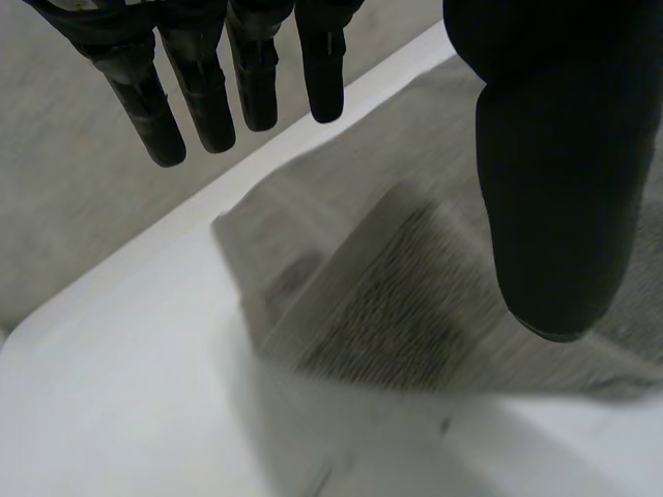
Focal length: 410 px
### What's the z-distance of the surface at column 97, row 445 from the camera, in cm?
27.1 centimeters

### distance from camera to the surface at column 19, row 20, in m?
0.510 meters

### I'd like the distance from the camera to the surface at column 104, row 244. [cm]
62.4 centimeters

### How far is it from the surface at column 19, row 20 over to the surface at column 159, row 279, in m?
0.388 meters

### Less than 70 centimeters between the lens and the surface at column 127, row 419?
Yes

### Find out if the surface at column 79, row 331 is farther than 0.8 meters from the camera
No

